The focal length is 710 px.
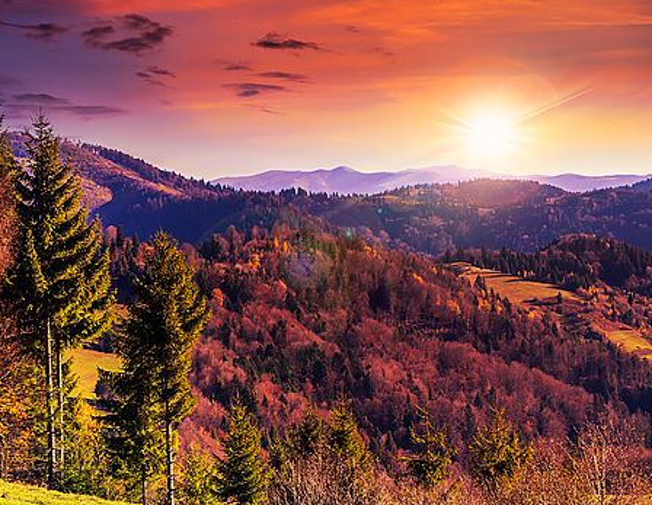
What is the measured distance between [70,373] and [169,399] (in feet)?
38.8

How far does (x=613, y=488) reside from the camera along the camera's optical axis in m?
44.8

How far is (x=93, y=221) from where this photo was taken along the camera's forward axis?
4256cm

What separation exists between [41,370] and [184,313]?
1025 centimetres

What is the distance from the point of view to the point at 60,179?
39745 millimetres

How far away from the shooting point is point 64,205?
40.1 meters

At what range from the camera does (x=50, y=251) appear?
3937 centimetres

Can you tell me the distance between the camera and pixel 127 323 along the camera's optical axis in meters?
42.1

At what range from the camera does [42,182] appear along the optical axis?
3947 centimetres

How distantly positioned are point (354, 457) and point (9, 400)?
4079cm

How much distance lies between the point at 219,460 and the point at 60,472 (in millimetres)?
33376

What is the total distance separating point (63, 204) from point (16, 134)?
6.38 metres

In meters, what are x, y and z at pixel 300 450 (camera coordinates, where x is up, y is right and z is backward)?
(-20.81, -2.74, -76.78)

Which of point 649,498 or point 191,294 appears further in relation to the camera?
point 649,498

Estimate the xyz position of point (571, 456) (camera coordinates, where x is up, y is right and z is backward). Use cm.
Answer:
(-1654, 2002, -5950)

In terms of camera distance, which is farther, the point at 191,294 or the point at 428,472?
the point at 428,472

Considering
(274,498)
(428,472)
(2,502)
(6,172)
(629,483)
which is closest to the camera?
(2,502)

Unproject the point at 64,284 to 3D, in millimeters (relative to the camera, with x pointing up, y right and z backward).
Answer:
(-1738, -14604, -39645)

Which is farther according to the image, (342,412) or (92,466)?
(342,412)

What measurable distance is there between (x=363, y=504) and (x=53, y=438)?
28.5 metres

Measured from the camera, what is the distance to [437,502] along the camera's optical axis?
63.8m

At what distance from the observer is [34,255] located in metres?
37.8

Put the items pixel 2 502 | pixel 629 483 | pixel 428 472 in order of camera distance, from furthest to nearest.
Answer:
pixel 428 472, pixel 629 483, pixel 2 502
